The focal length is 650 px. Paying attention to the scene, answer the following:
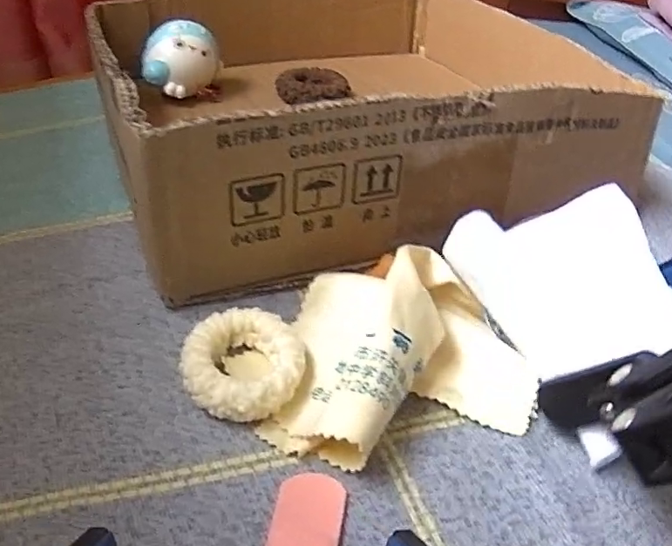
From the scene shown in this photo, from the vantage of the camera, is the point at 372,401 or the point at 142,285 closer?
the point at 372,401

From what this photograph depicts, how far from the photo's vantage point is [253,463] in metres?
0.193

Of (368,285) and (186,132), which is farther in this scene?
(368,285)

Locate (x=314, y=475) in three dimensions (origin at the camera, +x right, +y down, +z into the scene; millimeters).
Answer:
(-6, 61, 191)

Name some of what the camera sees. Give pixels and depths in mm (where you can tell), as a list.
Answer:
- brown scrunchie [313,87]
- white cloth [566,274]: 230 mm
- yellow cloth [383,361]: 194 mm
- cream scrunchie [243,366]: 221 mm
- cardboard box [400,213]: 265 mm
- blue-white plush toy [175,57]: 357 mm

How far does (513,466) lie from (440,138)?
12.6 centimetres

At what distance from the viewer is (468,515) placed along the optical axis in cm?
18.5

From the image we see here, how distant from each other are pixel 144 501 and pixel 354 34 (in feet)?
1.287

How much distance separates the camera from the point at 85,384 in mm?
213

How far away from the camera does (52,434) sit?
0.193 meters

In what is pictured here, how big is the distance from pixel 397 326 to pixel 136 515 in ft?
0.323

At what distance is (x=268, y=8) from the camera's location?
0.434m

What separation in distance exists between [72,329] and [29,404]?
0.039m

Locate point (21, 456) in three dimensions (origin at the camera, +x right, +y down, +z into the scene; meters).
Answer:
(-0.100, 0.057, 0.184)

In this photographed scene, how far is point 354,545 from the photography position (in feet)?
0.569

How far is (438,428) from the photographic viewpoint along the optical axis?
0.211 metres

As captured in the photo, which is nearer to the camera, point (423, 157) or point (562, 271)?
point (562, 271)

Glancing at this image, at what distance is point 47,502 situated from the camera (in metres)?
0.172
